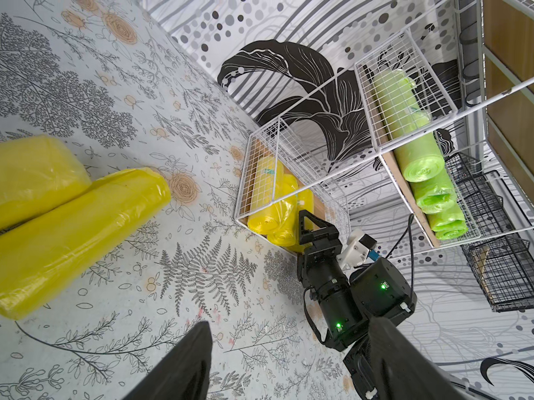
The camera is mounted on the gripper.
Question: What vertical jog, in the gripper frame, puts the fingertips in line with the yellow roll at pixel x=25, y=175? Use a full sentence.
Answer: The up/down move of the end effector in its own frame that lines it up with the yellow roll at pixel x=25, y=175 is 3.1 centimeters up.

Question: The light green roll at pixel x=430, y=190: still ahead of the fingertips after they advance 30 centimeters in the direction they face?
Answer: Nope

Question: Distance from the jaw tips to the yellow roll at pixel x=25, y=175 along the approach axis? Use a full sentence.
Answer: The approach-axis offset between the TCP and the yellow roll at pixel x=25, y=175 is 8.8 centimeters.

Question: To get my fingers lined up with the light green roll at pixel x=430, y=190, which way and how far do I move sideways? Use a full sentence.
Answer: For the fingers to line up with the light green roll at pixel x=430, y=190, the hand should shift 18.9 centimeters right.

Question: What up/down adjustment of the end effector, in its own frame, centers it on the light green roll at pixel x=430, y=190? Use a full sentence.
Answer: The gripper's vertical error to the light green roll at pixel x=430, y=190, expressed in its own frame, is 3.6 centimeters down.

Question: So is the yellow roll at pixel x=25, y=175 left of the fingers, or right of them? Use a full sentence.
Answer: To grasp the yellow roll at pixel x=25, y=175, the jaws have to slide left.

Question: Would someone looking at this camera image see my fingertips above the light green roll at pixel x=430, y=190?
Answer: Nope.

